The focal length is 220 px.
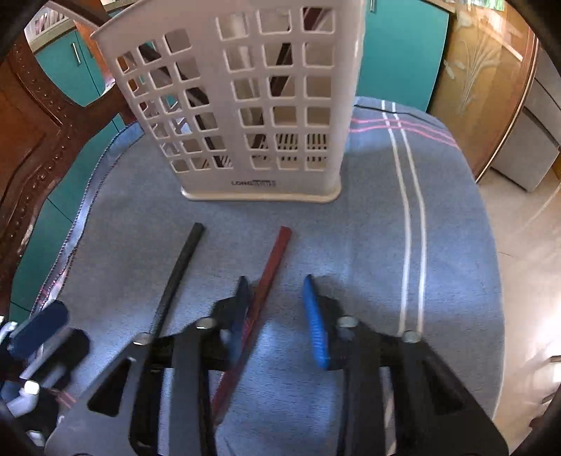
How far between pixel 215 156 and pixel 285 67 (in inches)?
3.09

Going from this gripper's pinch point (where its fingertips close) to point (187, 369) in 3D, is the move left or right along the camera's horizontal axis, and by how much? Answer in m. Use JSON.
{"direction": "left", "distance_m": 0.030}

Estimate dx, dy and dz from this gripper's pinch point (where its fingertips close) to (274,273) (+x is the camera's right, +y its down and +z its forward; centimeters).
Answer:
(-0.3, -0.8, 0.3)

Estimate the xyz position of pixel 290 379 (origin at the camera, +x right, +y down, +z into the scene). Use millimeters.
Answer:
(7, 84, 99)

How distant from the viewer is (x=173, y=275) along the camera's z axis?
5.32 inches

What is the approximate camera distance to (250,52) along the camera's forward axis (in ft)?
0.24

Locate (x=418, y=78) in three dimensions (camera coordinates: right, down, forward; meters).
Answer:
(0.727, -0.774, 0.733)

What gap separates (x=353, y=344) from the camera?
6.7cm

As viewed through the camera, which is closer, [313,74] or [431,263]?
[313,74]

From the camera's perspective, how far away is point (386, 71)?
2.550 ft

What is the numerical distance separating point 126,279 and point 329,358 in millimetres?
154

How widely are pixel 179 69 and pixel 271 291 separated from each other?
0.14 metres

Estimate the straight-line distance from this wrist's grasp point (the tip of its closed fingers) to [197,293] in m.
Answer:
0.05

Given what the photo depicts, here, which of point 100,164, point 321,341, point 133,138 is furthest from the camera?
point 133,138

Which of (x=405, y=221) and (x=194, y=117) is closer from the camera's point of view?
(x=194, y=117)

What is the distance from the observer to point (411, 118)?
188 millimetres

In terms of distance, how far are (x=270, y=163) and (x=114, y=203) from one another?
0.16m

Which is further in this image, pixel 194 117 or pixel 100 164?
pixel 100 164

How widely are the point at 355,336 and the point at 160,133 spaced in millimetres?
156

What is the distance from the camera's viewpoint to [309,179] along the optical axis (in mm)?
145

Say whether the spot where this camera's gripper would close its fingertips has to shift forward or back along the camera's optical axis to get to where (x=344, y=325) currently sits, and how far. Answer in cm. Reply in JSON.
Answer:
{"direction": "back", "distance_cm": 5.1}

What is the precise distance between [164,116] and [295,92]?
0.254 feet

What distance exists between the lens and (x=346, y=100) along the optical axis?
0.09 meters

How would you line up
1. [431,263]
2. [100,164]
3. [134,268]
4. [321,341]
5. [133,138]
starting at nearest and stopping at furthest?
1. [321,341]
2. [431,263]
3. [134,268]
4. [100,164]
5. [133,138]

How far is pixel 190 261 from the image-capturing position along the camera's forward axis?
0.14 meters

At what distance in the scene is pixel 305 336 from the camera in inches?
4.42

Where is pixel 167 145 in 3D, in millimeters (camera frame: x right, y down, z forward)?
(-76, -57, 128)
